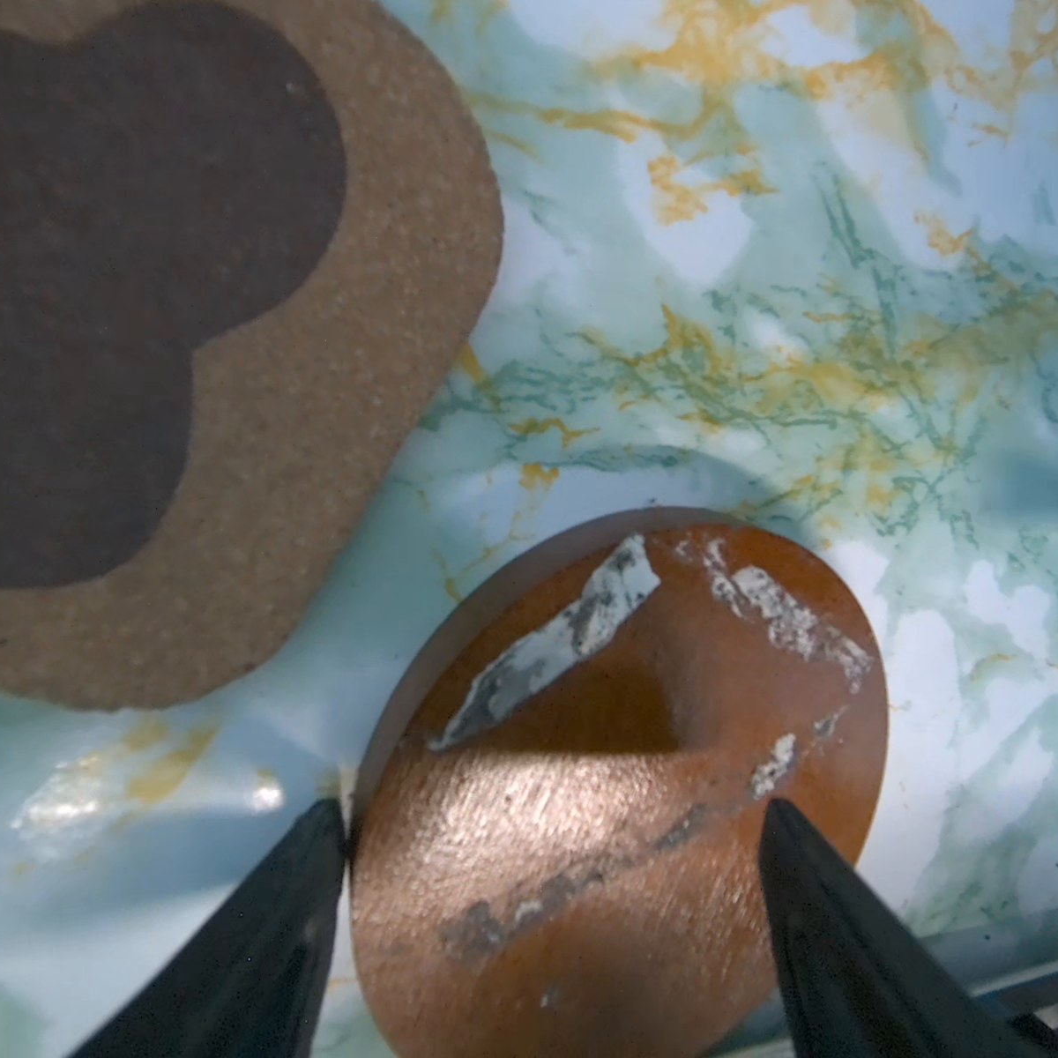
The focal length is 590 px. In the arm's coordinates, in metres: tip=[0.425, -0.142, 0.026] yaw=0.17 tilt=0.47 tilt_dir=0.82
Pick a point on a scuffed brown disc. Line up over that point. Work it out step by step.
Scuffed brown disc: at (555, 861)
Going straight down, the gripper lands at: (538, 824)
Offset right in the image ≈ 0.003 m
Offset up in the image ≈ -0.008 m
Image right, in the arm's axes = (cos(yaw), sin(yaw)) = (cos(0.17), sin(0.17)) = (0.986, 0.169)
Image up, in the arm's axes = (-sin(yaw), cos(yaw)) = (-0.169, 0.986)
Move = offset right * image right + offset up * image up = 0.003 * (0.986, 0.169) + (-0.008) * (-0.169, 0.986) = (0.004, -0.007) m
New position = tip + move = (0.425, -0.142) + (0.004, -0.007) = (0.429, -0.149) m
Length of the move = sqrt(0.004^2 + (-0.007)^2) = 0.008 m
Lined up before moving (within 0.02 m)? 0.008 < 0.02, so yes
